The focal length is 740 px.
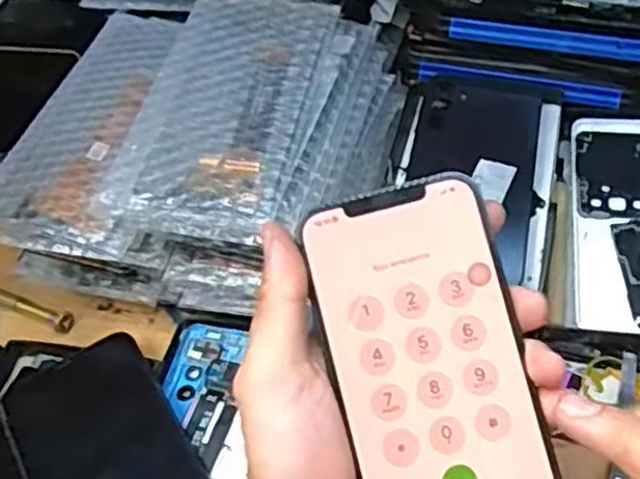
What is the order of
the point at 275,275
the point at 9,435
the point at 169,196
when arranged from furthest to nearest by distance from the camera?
the point at 9,435 → the point at 169,196 → the point at 275,275

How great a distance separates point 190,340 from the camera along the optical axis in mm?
445

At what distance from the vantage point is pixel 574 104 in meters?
0.48

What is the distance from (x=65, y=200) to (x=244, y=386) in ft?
0.63

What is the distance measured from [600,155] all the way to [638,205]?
0.04 metres

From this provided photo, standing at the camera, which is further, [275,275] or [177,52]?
[177,52]

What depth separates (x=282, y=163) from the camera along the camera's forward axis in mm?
387

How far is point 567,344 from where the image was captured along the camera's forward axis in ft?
1.35

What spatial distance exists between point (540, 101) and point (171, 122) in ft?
0.77

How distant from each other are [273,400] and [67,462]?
0.553ft

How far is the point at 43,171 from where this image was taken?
16.74 inches

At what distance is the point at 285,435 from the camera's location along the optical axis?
0.28 metres

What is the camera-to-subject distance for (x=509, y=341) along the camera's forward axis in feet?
0.95

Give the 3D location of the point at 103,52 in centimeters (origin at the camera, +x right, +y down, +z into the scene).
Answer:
(-13.3, -11.7, 48.0)

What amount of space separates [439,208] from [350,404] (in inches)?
3.38

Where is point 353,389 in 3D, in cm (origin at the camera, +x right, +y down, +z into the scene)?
(1.4, 5.9, 29.3)

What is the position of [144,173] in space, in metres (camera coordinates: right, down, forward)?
(-0.087, -0.033, 0.386)

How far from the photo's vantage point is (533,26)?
465 mm

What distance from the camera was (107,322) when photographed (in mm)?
478

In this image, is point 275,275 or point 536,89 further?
point 536,89

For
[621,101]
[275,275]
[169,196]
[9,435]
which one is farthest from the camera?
[621,101]

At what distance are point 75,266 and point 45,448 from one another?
4.38 inches
